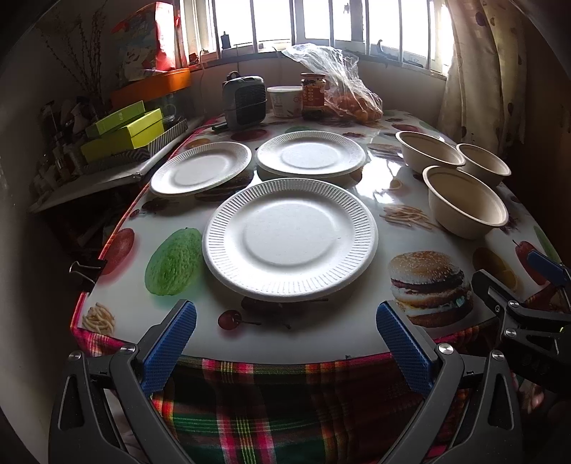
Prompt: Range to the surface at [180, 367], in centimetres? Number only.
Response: 13.7

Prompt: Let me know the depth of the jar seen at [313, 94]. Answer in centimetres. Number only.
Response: 47.5

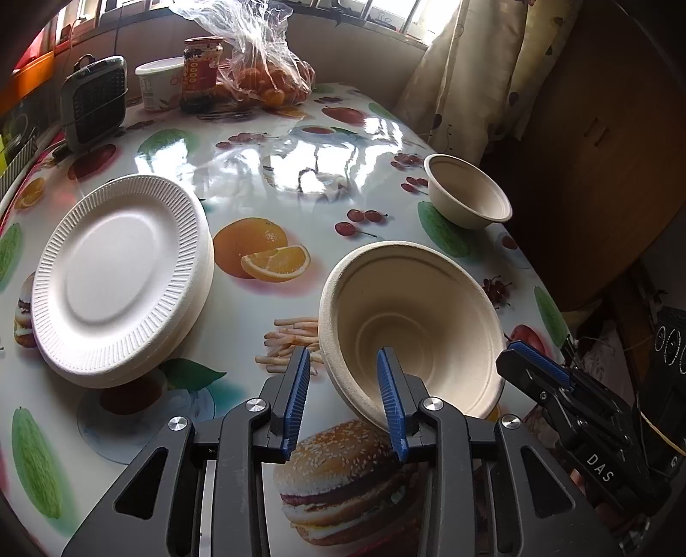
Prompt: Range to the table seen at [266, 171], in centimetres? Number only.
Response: 26.6

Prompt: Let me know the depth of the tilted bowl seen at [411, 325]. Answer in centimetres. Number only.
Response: 19.8

